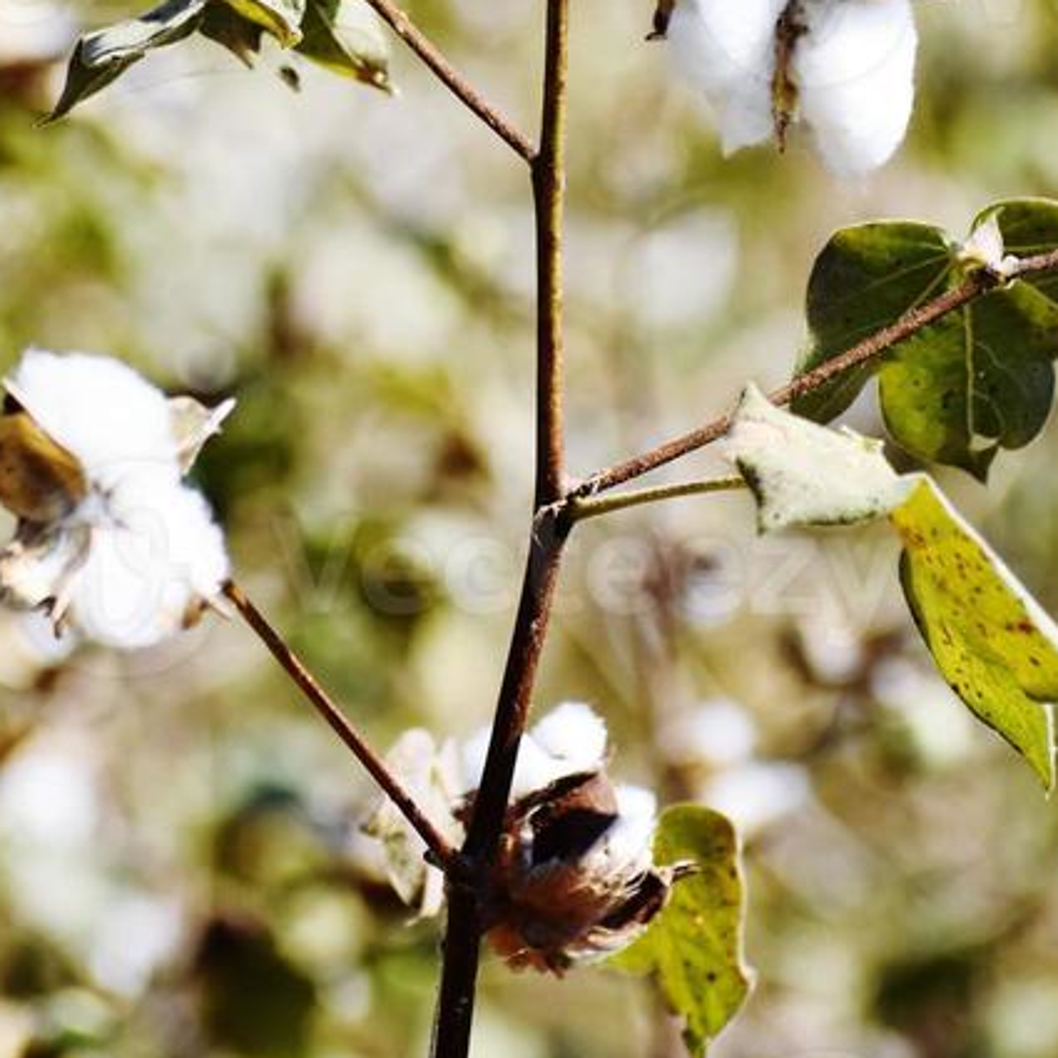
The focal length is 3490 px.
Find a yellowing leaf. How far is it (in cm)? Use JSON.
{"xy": [987, 628], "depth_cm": 70.1}
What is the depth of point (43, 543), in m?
0.72
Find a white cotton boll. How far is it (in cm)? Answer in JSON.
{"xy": [730, 8], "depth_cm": 70.3}
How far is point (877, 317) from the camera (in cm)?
74.5
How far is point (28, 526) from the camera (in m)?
0.73
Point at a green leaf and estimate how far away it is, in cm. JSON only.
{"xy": [977, 339], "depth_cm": 74.8}
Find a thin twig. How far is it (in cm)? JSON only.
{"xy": [897, 337], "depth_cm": 71.1}
